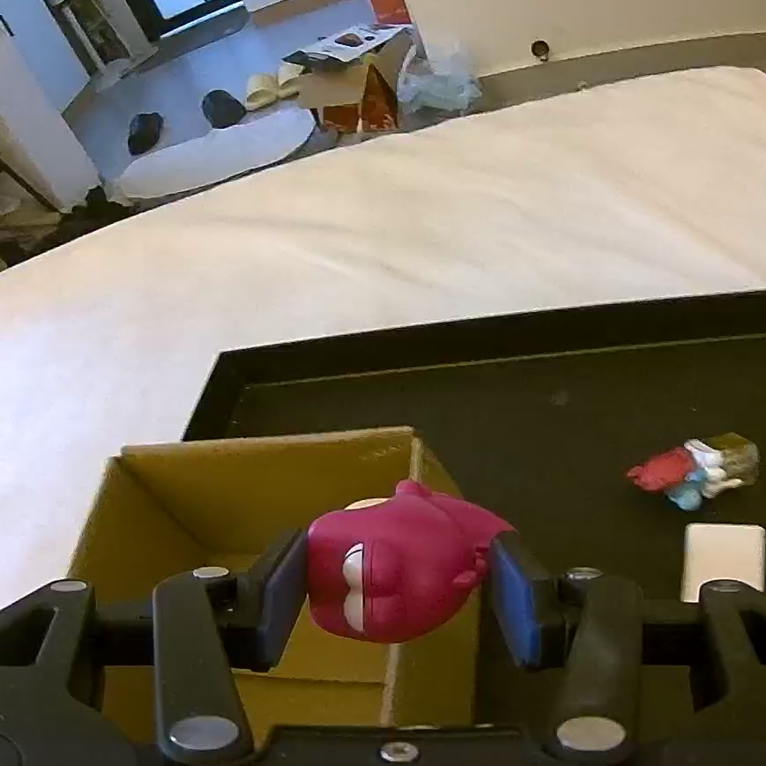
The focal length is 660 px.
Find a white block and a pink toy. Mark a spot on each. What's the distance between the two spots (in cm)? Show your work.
White block: pixel (716, 550), depth ≈ 24.5 cm
Pink toy: pixel (392, 566), depth ≈ 11.8 cm
Gap across the image ≈ 13.7 cm
Depth gap = 24.5 - 11.8 = 12.7 cm
Distance = sqrt(gap across the image^2 + depth gap^2) = sqrt(13.7^2 + 12.7^2) = 18.7 cm
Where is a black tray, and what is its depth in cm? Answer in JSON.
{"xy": [539, 411], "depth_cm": 34.1}
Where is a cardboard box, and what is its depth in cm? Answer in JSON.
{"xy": [172, 510], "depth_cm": 30.6}
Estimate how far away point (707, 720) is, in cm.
5.4
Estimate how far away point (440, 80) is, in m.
1.268
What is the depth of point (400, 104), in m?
1.297
